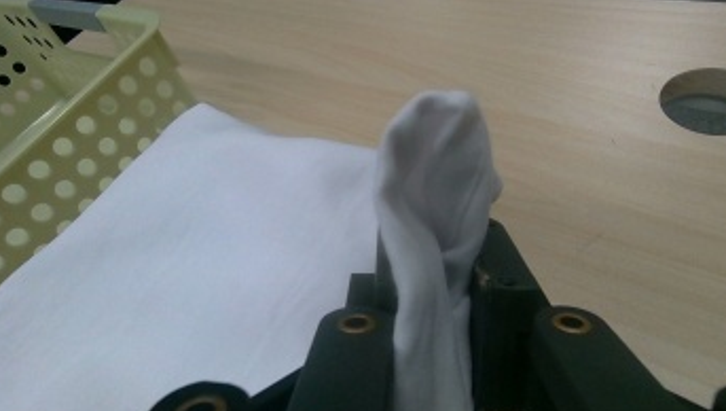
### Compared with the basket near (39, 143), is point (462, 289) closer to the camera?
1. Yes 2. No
1

